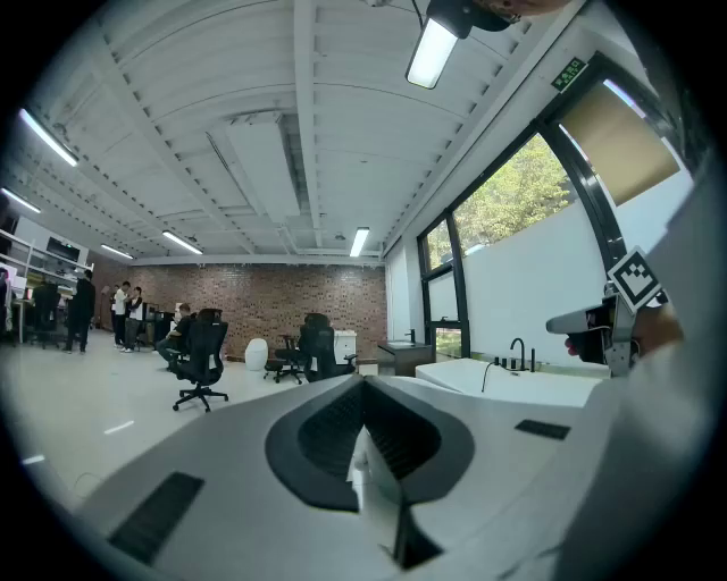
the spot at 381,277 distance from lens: 7.3 metres
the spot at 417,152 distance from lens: 2.7 metres
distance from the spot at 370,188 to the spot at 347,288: 4.1 metres
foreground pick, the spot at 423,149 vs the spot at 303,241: the spot at 423,149
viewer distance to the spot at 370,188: 3.7 metres
